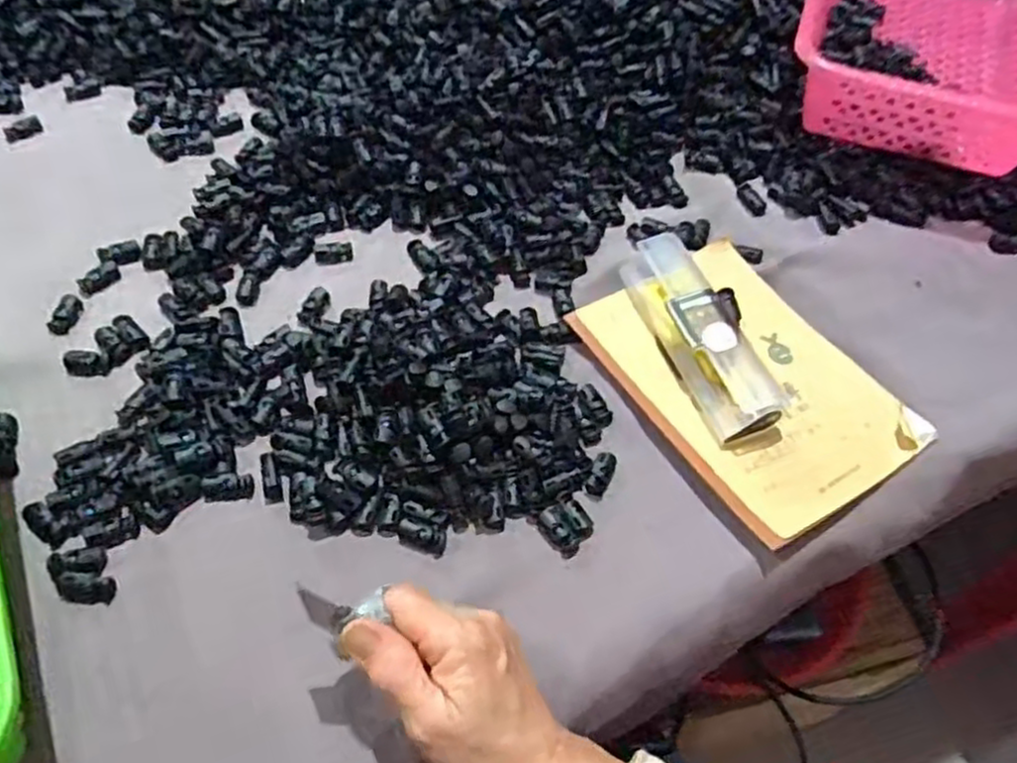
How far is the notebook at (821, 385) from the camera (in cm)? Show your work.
Endpoints: (617, 291), (824, 524)
Physical size: about 20.9 cm
Size in pixels = sqrt((824 - 617)^2 + (524 - 291)^2) = 312 px
Focal length: about 750 px
Depth = focal length * physical size / size in pixels = 750 * 20.9 / 312 = 50.2 cm
